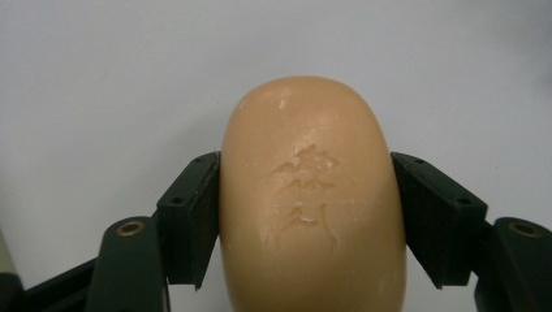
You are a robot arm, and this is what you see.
Check whether the distance from the camera to the soap located at (313, 195) is below 3.2 cm. Return a boolean. -> False
Camera-to-surface at (198, 241) range in cm? No need to be exact. -> ~7 cm
Where along the depth axis is the surface at (20, 29), counting from the camera in cm? No need to be exact. -> ~21 cm
Give the depth of the surface at (108, 181) relative to the camera. Measure in cm. No need to be exact. -> ~16 cm
